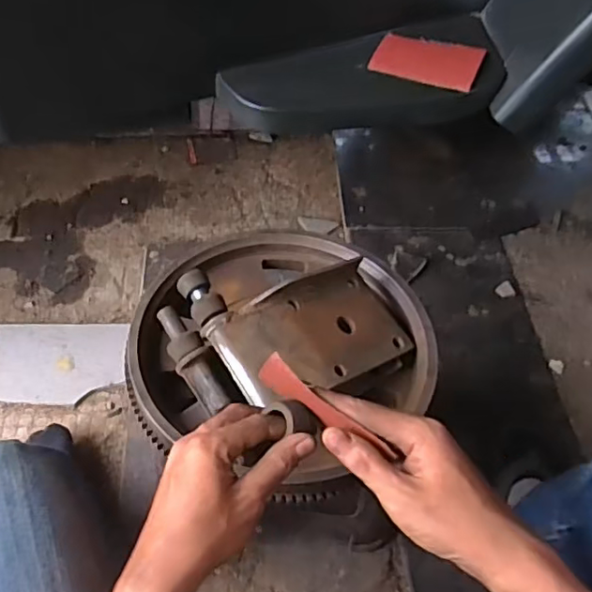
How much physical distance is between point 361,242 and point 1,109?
78.7 cm

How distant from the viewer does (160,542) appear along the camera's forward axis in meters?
0.325

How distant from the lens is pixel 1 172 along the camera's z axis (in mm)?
1302

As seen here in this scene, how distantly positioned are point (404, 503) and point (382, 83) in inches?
19.72

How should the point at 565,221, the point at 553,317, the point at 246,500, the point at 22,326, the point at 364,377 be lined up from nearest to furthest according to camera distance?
the point at 246,500, the point at 364,377, the point at 22,326, the point at 553,317, the point at 565,221

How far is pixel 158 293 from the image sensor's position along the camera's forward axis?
25.26 inches

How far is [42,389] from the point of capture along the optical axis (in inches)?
36.83

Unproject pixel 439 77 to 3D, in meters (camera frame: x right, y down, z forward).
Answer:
(0.132, -0.209, 0.615)

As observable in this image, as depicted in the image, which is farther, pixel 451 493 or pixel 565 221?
pixel 565 221

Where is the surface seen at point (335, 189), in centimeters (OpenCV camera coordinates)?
(7.3, -22.3, 131.4)

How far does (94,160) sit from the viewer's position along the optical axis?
4.454ft

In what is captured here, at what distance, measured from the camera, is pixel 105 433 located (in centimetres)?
90.3

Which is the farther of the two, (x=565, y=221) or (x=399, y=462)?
(x=565, y=221)

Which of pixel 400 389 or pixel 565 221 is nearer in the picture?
pixel 400 389

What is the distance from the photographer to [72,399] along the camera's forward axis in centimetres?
94.7

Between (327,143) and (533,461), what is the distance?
84.6 centimetres

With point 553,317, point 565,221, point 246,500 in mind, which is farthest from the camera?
point 565,221

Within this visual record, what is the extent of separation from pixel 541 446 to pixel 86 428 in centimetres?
69.3

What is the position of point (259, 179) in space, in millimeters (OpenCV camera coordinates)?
(-92, -256, 1344)

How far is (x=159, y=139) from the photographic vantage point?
4.578 ft

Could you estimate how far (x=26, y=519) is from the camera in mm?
346

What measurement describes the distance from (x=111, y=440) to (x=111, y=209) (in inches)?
21.93
